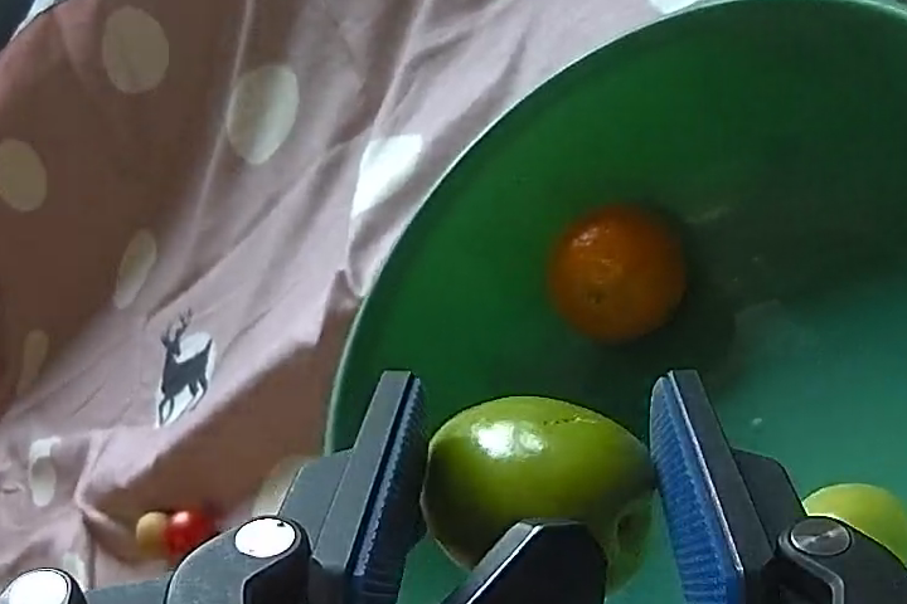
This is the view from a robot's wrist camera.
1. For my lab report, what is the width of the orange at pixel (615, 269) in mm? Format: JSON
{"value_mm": 45}
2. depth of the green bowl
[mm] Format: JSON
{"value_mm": 209}
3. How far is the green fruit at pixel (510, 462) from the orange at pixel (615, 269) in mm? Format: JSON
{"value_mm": 141}
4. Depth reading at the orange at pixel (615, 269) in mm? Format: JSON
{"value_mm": 240}
